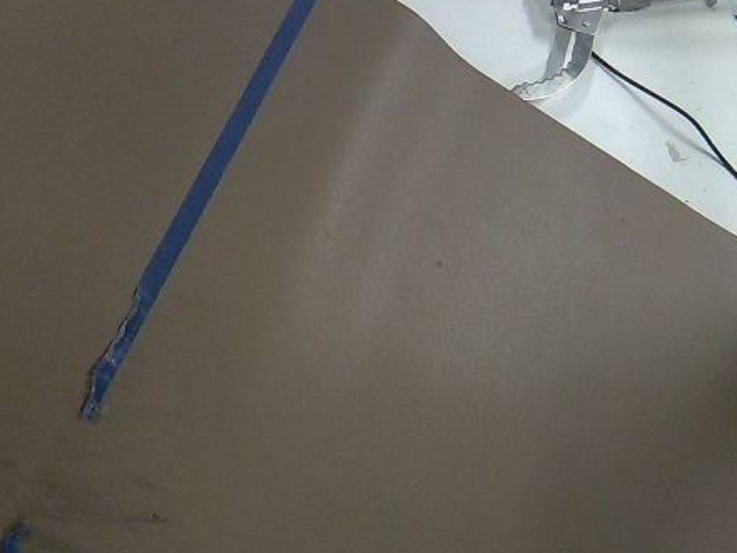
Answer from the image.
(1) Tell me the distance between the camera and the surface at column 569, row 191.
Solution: The z-distance from the camera to the surface at column 569, row 191 is 440 millimeters.
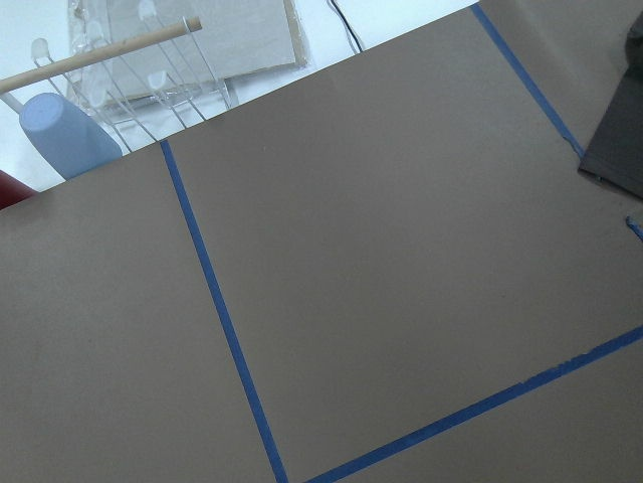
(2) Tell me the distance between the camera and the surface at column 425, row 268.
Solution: The z-distance from the camera to the surface at column 425, row 268 is 467 millimeters.
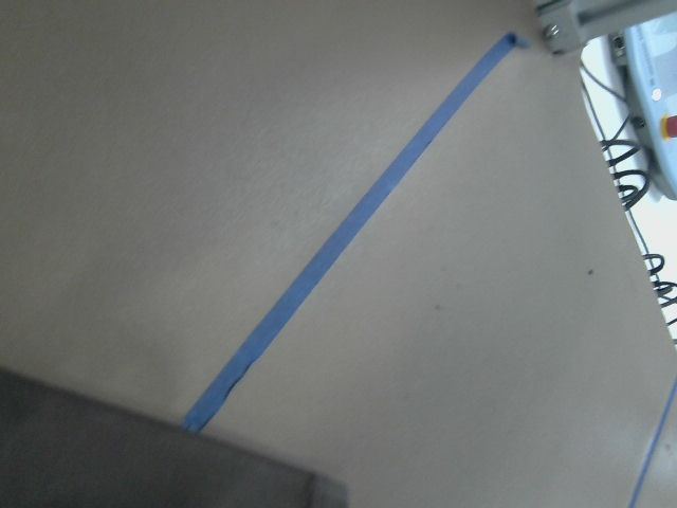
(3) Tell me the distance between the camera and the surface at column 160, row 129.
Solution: The z-distance from the camera to the surface at column 160, row 129 is 179 millimeters.
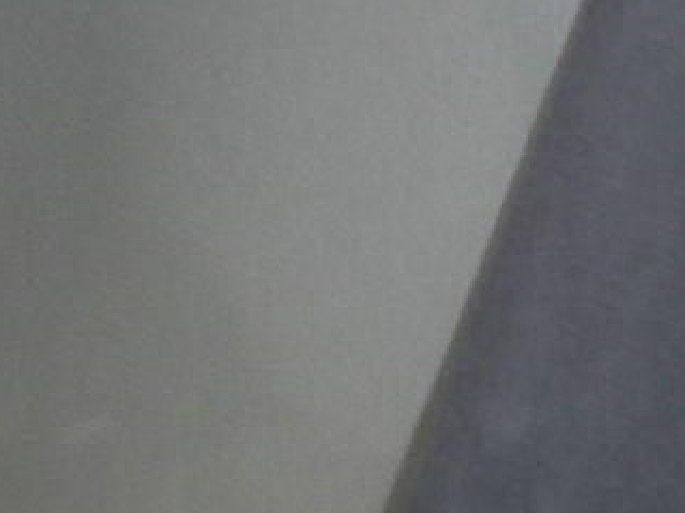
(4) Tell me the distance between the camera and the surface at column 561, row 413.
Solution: The z-distance from the camera to the surface at column 561, row 413 is 156 millimeters.
